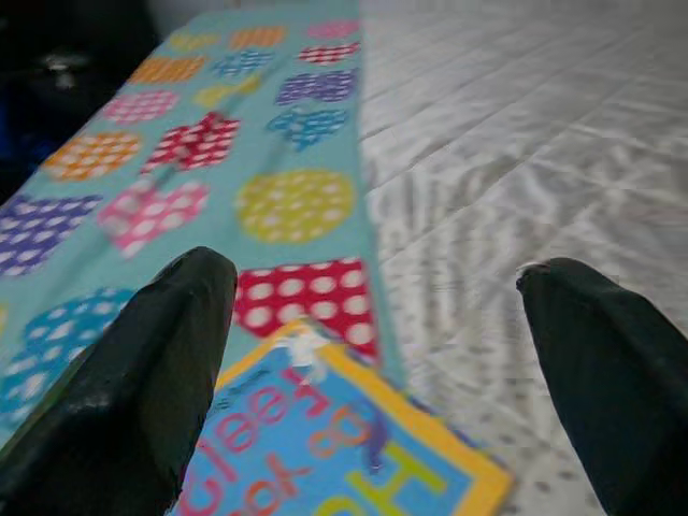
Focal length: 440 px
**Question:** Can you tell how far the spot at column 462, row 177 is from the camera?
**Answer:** 50.6 centimeters

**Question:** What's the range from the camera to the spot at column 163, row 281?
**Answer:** 8.0 centimeters

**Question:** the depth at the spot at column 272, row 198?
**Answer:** 50.6 centimeters

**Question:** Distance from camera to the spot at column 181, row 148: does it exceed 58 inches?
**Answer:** Nope

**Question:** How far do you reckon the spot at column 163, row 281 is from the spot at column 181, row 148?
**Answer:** 60.5 centimeters

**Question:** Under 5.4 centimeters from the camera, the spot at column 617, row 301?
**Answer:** Nope

